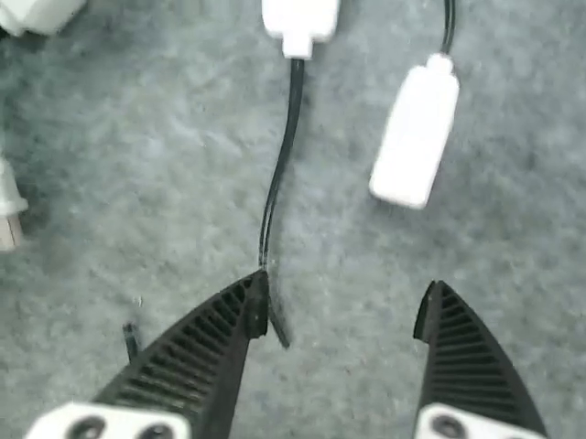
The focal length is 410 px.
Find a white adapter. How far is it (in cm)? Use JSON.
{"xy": [419, 123], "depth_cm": 15.7}
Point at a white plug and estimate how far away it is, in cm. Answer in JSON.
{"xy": [43, 17], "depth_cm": 16.2}
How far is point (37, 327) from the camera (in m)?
0.19
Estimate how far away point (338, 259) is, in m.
0.19
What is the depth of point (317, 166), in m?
0.19
